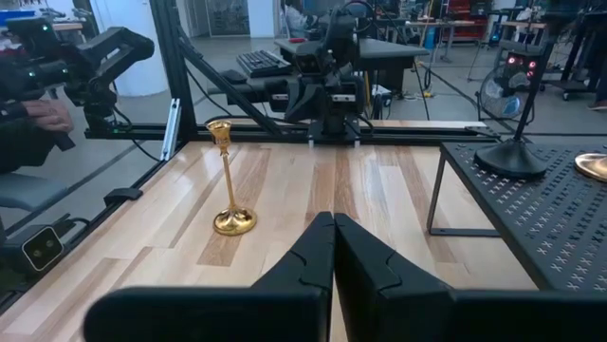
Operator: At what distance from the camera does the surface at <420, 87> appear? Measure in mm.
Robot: About 3774 mm
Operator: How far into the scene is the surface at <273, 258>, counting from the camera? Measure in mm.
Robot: About 401 mm
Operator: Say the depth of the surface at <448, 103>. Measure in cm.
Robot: About 361.1 cm
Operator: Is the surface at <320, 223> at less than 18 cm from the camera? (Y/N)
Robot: Y
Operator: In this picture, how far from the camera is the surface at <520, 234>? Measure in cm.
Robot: About 23.3 cm
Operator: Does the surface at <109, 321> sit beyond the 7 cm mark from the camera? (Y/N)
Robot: N
